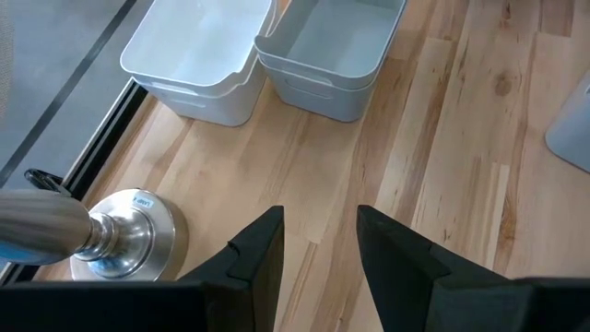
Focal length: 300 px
<question>Depth-wise, which is further back, point (x=332, y=85) or point (x=247, y=197)? Reply in plain English.</question>
<answer>That's point (x=247, y=197).</answer>
<question>Roughly how much farther back than point (x=438, y=151) is point (x=69, y=21)? Reply in plain English.</question>
<answer>44.4 inches behind.</answer>
<question>What's the depth of point (x=287, y=45) in this frame? Reply in plain English.</question>
<answer>Its depth is about 15.3 inches.</answer>
<question>Find out if point (x=313, y=250) is farther than 30 inches from the camera
Yes or no?</question>
<answer>no</answer>
<question>What's the camera depth reading for point (x=257, y=278)? Reply in plain English.</question>
<answer>About 2.4 inches from the camera.</answer>
